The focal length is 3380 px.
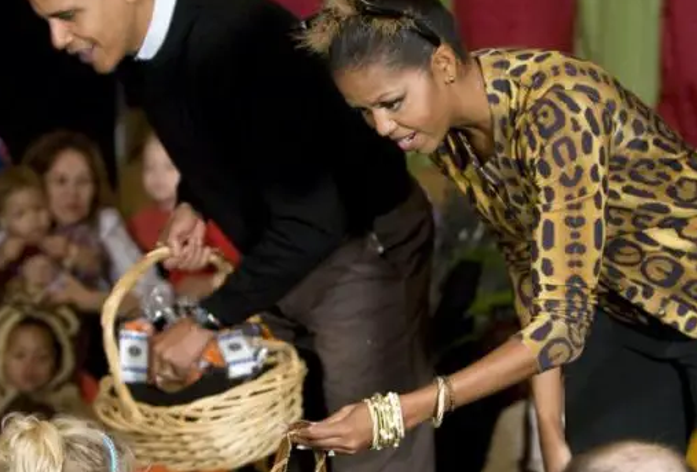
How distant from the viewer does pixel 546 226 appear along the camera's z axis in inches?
201

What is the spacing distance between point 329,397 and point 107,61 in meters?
1.16

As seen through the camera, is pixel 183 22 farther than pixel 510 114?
Yes

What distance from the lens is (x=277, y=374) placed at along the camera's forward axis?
6567 millimetres

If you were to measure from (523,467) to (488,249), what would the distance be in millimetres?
705

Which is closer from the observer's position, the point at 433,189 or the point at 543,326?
the point at 543,326

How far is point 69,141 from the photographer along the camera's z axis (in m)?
9.90

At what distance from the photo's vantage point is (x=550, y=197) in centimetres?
507

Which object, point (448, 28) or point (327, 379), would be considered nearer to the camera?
point (448, 28)

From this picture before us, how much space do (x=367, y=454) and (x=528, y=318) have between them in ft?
6.25

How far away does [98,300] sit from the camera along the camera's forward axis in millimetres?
9626

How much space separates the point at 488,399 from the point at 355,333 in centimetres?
152

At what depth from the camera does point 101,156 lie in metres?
10.2

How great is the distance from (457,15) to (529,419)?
1410 mm

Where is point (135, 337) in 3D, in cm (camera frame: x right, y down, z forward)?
(-44, 21, 694)

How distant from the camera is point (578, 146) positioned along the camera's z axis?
5.05 m

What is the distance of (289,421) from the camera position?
21.7 feet

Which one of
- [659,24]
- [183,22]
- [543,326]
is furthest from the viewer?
[659,24]

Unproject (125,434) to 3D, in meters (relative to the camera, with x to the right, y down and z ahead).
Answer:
(-0.42, 0.38, 6.44)

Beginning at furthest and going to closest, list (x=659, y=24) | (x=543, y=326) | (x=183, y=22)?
(x=659, y=24)
(x=183, y=22)
(x=543, y=326)

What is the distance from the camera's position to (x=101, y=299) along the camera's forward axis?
31.6 feet

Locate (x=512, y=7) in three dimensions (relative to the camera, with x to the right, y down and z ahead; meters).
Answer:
(0.46, -0.65, 9.60)

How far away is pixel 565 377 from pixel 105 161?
15.0 feet
